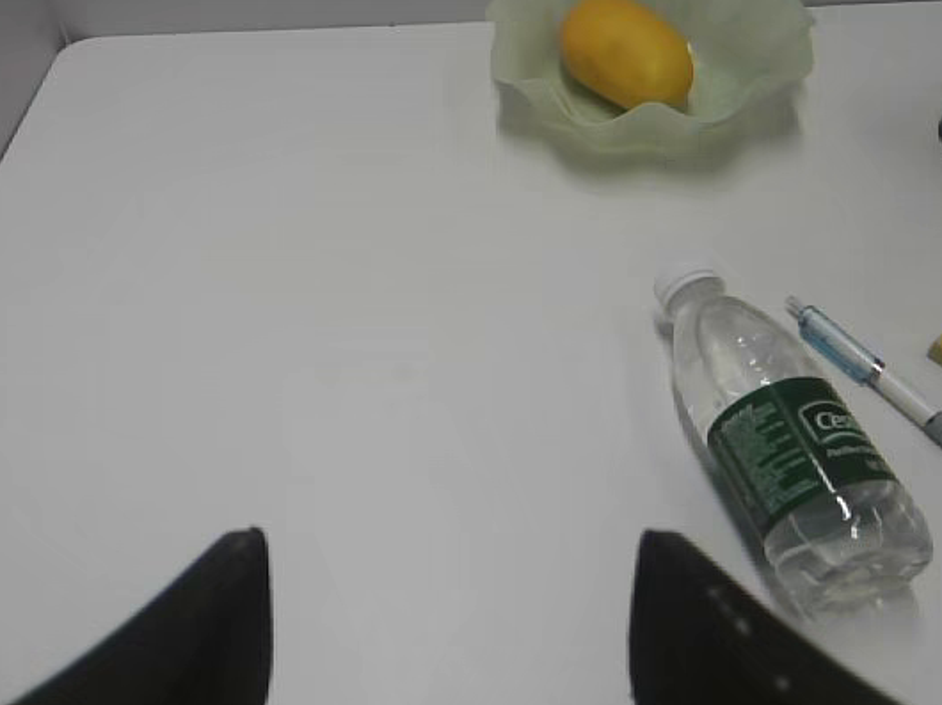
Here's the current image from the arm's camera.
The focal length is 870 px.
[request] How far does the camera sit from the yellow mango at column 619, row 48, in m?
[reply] Somewhere near 0.565m.
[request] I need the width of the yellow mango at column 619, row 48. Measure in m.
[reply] Probably around 0.061m.
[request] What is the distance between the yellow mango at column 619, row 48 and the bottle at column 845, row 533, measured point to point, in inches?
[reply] I get 13.9in.
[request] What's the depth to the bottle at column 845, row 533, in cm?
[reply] Close to 33.4cm.
